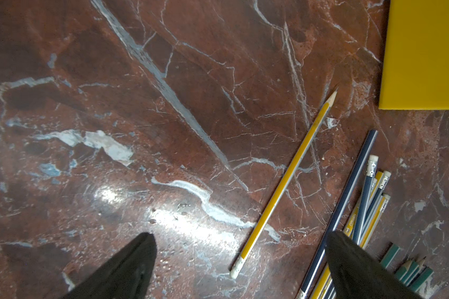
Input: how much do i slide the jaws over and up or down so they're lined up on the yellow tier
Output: Right 14.2 cm and up 8.7 cm
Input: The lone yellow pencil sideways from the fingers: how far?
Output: Right 4.2 cm
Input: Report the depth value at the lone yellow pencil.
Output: About 16.0 cm
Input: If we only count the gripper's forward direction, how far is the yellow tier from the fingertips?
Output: About 8.0 cm
